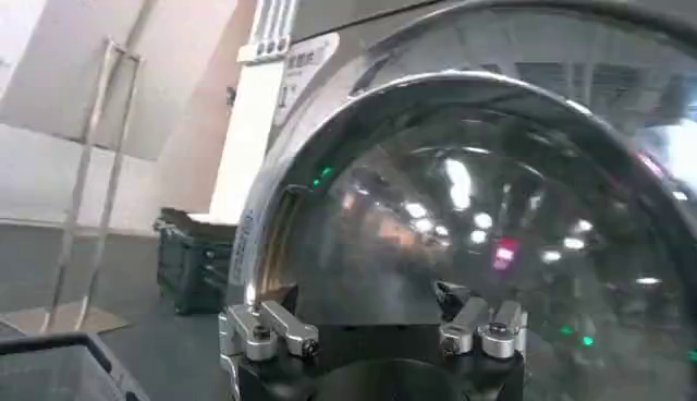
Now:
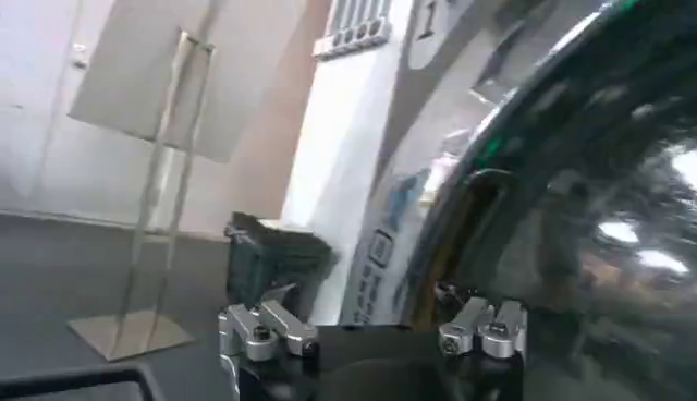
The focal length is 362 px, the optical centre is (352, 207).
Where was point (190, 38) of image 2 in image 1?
[116, 48]
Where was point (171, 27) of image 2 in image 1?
[99, 35]
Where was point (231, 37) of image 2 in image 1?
[157, 48]
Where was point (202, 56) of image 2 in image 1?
[129, 64]
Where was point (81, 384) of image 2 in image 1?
[36, 347]
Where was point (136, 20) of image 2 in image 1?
[62, 30]
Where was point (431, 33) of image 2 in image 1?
[283, 102]
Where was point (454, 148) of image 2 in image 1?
[274, 174]
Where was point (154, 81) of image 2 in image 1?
[82, 87]
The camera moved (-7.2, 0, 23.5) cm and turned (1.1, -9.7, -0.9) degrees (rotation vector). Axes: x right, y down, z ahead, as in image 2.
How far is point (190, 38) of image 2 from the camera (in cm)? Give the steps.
Same point in image 1: (116, 48)
Lens distortion: small
With the camera's turn undone = (116, 48) rotated by (-1.1, 9.7, 0.9) degrees = (199, 67)
Shift in y = 67 − 38 = 29 px
Pixels from centre = 67 − 207 = -140 px
Depth = (focal length × move down − pixels from centre × move ahead) ÷ shift = (362 × 0 − (-140) × 23.5) ÷ 29 = (0 − (-3290)) ÷ 29 = 3290 ÷ 29 = 113.4 cm
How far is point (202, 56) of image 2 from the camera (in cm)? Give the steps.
Same point in image 1: (129, 64)
Lens distortion: small
With the camera's turn undone = (129, 64) rotated by (-1.1, 9.7, 0.9) degrees = (209, 81)
Shift in y = 81 − 56 = 25 px
Pixels from centre = 81 − 207 = -126 px
Depth = (focal length × move down − pixels from centre × move ahead) ÷ shift = (362 × 0 − (-126) × 23.5) ÷ 25 = (0 − (-2961)) ÷ 25 = 2961 ÷ 25 = 118.4 cm
